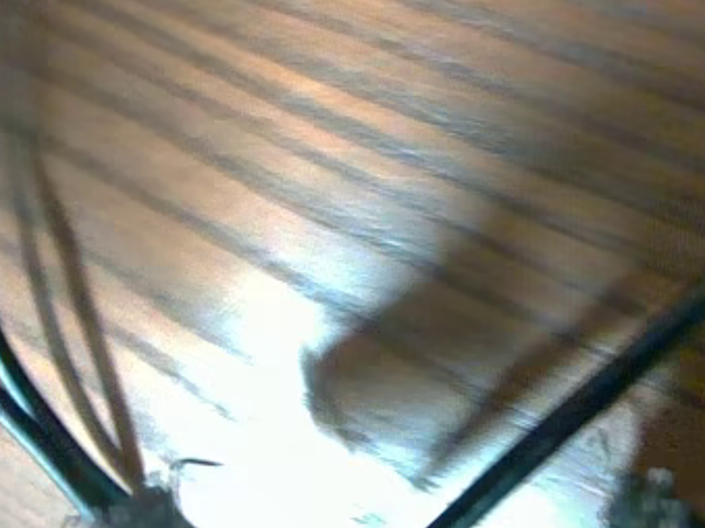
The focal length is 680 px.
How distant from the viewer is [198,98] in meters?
0.113

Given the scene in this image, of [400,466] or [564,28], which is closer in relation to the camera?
[564,28]

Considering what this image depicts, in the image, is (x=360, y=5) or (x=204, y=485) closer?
(x=360, y=5)

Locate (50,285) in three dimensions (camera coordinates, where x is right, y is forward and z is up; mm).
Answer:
(-59, 134, -4)

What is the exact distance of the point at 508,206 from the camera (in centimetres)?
9.6

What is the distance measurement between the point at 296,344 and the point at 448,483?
1.34 inches

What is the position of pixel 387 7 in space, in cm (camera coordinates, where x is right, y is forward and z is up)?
(0.5, 9.9, 3.7)

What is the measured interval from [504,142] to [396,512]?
0.207 ft

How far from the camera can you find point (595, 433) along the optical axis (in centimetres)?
9.7

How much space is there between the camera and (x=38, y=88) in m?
0.126

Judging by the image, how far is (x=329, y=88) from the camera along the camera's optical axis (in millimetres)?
104

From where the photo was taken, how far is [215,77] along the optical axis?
112mm

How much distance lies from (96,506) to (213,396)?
0.041 meters

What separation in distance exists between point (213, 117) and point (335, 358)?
44mm

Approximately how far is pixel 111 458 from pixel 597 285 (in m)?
0.100

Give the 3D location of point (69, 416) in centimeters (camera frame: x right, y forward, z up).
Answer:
(-5.8, 13.8, -3.1)

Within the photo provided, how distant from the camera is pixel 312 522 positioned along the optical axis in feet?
0.390

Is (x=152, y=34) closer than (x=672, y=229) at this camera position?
No

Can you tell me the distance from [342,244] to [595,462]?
0.051 metres

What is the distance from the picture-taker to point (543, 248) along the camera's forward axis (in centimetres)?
9.5

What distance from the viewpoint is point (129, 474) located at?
135 millimetres
